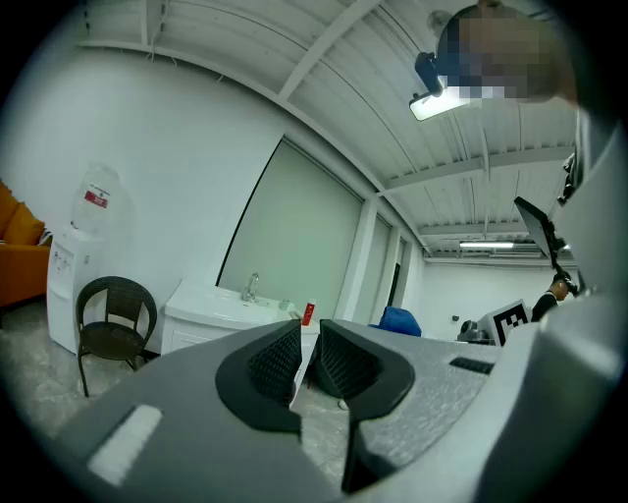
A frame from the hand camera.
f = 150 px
- Which sits in front relative to the camera, pixel x=380, y=257 or pixel x=257, y=218?
1) pixel x=380, y=257 2) pixel x=257, y=218
- 2)
- How much more depth does pixel x=390, y=224 have than pixel x=401, y=200?
1) 0.3 metres 2) 0.8 metres 3) 0.5 metres
- 3)
- Camera distance of pixel x=308, y=123?
1) 1.4 metres 2) 2.6 metres 3) 0.8 metres
- 1)
- How do pixel x=388, y=273 and pixel x=193, y=333 compare, which is closer to the camera?
1) pixel x=388, y=273 2) pixel x=193, y=333
- 2)
- how far between pixel x=380, y=257 and pixel x=257, y=218
1) 1.1 metres 2) 4.5 metres 3) 2.2 metres
- 3)
- What's the as-the-crow-flies distance from pixel x=390, y=224 to pixel x=308, y=123?
1) 2.4 metres 2) 1.2 metres
- 1)
